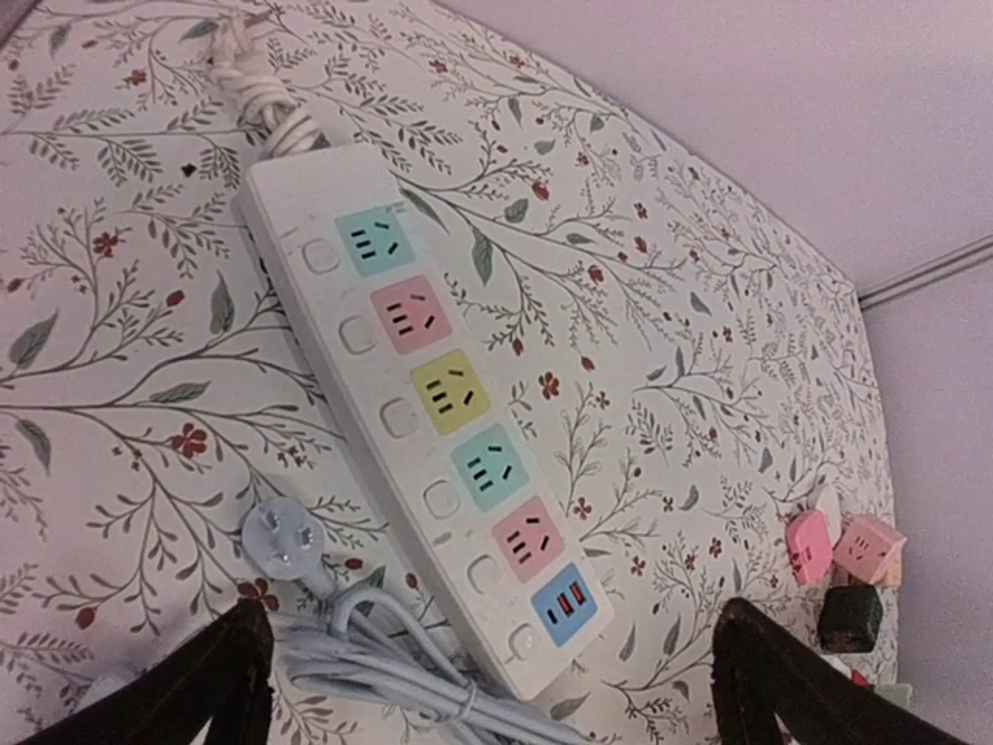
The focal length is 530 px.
By true physical size, the smaller of the plug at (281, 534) and the power strip is the plug.
For the power strip to get to the plug, it must be dragged across the image to the left.
If the robot picked up the black cube at (849, 621), it would carry it to the plug by moving it to the left in the frame.
the on-screen vertical direction for getting the power strip to the black cube at (849, 621) is down
depth from camera, the plug vs the black cube at (849, 621): closer
the depth move for the power strip to reach the black cube at (849, 621), relative to the camera, is farther
